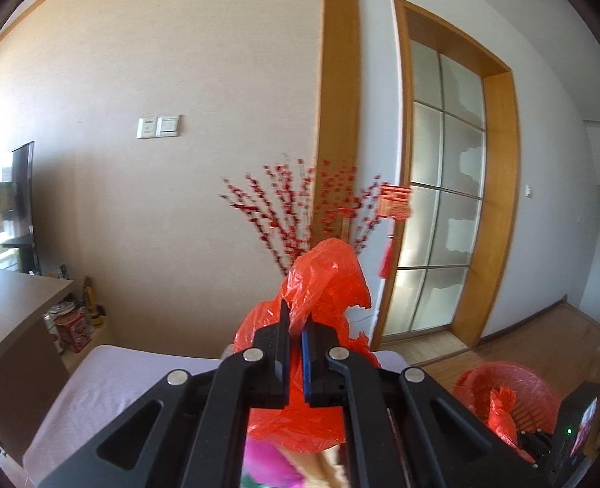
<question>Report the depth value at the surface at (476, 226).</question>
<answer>1.42 m</answer>
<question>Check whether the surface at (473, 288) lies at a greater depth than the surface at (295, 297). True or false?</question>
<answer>true</answer>
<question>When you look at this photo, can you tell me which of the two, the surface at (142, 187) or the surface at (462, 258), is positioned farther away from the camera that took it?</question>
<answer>the surface at (462, 258)</answer>
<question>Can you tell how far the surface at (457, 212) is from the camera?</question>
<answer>1.37 m</answer>
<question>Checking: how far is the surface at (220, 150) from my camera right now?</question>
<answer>0.79 m</answer>
